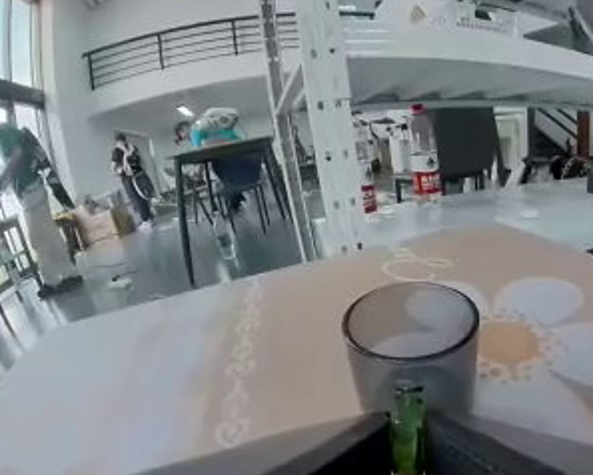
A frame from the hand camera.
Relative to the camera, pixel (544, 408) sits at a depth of ninety-one millimetres.
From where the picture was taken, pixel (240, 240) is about two thousand seven hundred thirty millimetres away.
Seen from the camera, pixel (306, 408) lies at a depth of one hundred forty-five millimetres.
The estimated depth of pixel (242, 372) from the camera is one hundred eighty-nine millimetres.
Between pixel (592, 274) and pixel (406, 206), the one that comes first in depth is pixel (592, 274).
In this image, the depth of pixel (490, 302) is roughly one hundred eighty-two millimetres.
